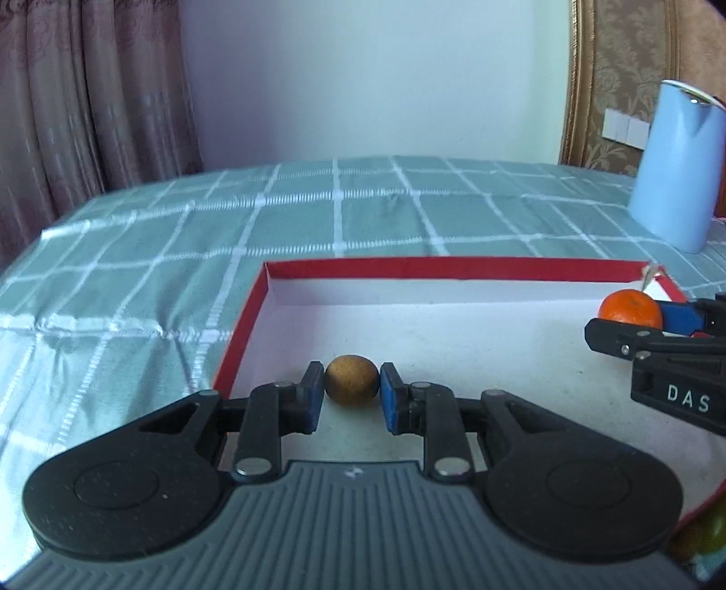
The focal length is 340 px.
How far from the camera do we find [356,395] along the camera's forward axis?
0.460 ft

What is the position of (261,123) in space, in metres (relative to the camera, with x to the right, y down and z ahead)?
(-0.309, -0.548, 1.011)

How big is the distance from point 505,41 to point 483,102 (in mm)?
216

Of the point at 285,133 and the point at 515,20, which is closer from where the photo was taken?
the point at 515,20

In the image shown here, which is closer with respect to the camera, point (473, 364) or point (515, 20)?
point (473, 364)

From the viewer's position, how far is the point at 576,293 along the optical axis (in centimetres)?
22.4

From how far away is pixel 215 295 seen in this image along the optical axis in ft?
0.809

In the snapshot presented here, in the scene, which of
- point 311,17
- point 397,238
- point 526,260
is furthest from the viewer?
point 311,17

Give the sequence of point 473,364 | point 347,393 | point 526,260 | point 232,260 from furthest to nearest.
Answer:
point 232,260 > point 526,260 > point 473,364 > point 347,393

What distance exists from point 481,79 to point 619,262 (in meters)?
0.846

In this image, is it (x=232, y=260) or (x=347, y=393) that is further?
(x=232, y=260)

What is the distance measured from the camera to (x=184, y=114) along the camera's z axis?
3.259 feet

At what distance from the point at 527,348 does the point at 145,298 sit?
0.287 metres

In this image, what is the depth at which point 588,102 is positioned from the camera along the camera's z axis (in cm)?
65.4

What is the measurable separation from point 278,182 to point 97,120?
0.689 meters

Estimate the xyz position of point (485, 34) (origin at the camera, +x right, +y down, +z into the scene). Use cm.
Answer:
(37.7, -72.4, 71.1)

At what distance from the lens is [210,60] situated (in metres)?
0.884

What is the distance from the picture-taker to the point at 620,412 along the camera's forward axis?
0.474 ft

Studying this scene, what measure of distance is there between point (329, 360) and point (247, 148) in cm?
108.5

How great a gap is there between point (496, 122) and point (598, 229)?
70.3 cm

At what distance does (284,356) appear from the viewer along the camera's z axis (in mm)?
194

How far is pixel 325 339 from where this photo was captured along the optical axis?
0.675 ft

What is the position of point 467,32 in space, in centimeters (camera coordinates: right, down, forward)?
(32.6, -72.7, 72.3)
